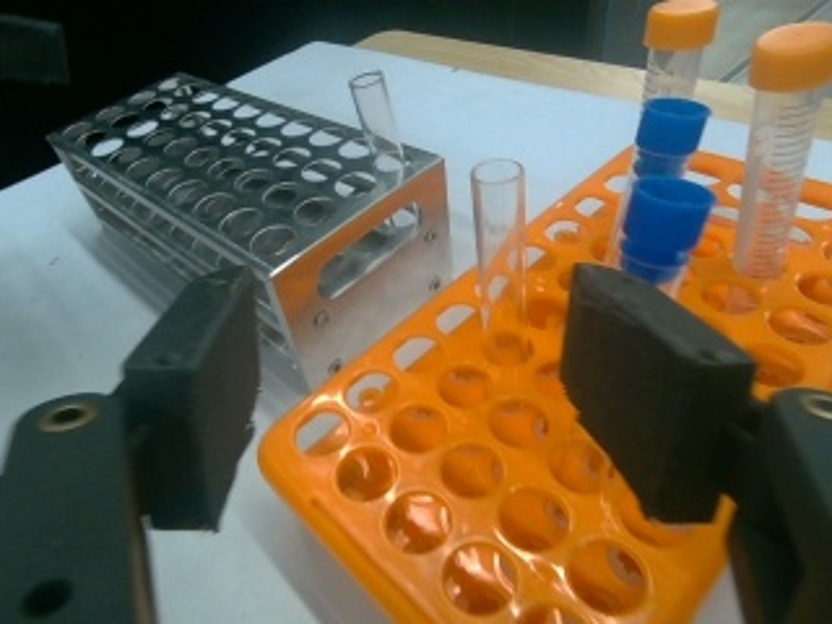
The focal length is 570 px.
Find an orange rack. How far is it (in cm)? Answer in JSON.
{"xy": [435, 464], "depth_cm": 17.0}
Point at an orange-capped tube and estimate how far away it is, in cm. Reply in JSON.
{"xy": [679, 32], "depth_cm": 18.1}
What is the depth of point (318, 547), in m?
0.209
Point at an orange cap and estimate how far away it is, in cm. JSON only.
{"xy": [799, 48], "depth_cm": 15.0}
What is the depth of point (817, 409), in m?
0.069
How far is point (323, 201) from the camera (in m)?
0.242
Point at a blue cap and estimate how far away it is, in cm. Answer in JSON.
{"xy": [672, 201], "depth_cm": 11.3}
